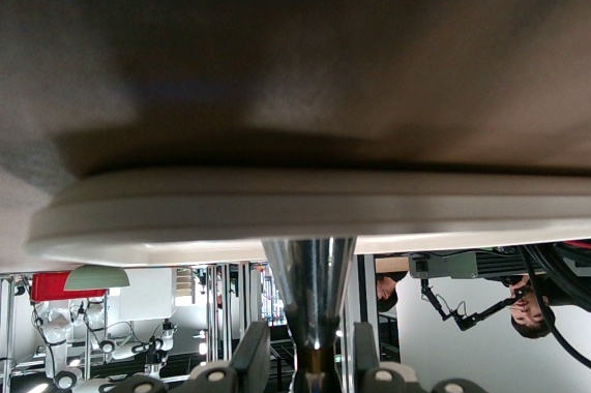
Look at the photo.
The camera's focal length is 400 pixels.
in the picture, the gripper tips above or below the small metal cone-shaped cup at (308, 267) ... Below.
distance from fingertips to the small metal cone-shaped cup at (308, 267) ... 6.2 centimeters.
